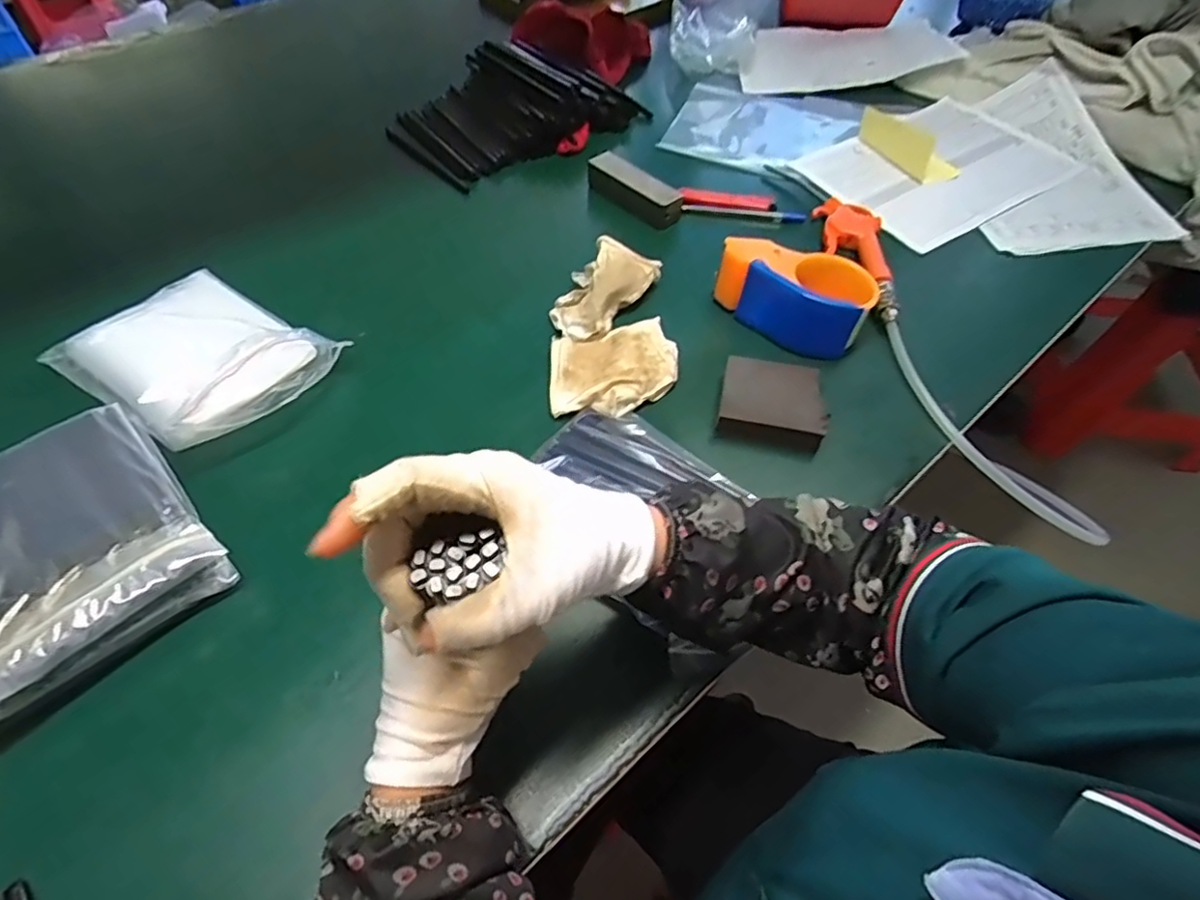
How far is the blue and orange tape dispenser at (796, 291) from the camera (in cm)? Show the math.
Edges: (718, 270), (876, 306)
Actual span ≈ 14.5 cm
Span in the image = √((876 − 718)² + (306 − 270)²) = 162 px
Focal length ≈ 610 px
Depth = focal length × actual span ÷ span in the image = 610 × 14.5 ÷ 162 = 54.6 cm
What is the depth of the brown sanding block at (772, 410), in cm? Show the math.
Edges: (719, 400), (828, 417)
Actual span ≈ 9.0 cm
Span in the image = √((828 − 719)² + (417 − 400)²) = 110 px
Depth = focal length × actual span ÷ span in the image = 610 × 9.0 ÷ 110 = 49.9 cm
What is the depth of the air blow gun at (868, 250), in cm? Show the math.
Edges: (845, 203), (884, 322)
Actual span ≈ 12.5 cm
Span in the image = √((884 − 845)² + (322 − 203)²) = 125 px
Depth = focal length × actual span ÷ span in the image = 610 × 12.5 ÷ 125 = 61.0 cm
